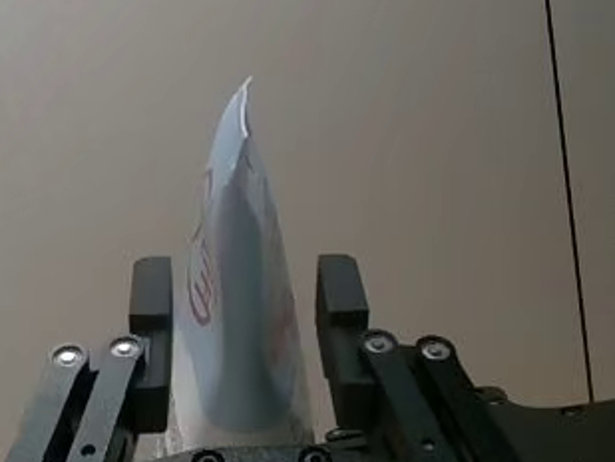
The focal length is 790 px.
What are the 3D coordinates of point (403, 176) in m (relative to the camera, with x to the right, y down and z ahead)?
(0.061, -0.037, 0.519)

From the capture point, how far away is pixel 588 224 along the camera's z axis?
1.992ft

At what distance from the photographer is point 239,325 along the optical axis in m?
0.16

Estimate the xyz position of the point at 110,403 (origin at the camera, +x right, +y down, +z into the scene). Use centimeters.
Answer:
(-3.6, 3.1, 14.2)

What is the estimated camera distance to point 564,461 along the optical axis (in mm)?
179

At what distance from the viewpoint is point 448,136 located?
0.53 metres

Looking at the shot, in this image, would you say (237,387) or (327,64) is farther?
(327,64)

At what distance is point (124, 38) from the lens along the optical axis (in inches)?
16.36

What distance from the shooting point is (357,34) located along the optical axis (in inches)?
19.28

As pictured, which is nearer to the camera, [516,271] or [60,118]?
[60,118]

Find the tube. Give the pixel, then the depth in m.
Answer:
[241,261], 0.155 m

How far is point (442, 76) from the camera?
20.74 inches

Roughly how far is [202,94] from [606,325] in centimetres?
37.0

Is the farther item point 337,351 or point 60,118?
point 60,118

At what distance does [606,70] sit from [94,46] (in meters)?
0.39

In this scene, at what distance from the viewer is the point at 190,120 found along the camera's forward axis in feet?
1.45

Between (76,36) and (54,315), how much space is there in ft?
0.49

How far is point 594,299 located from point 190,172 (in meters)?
0.34
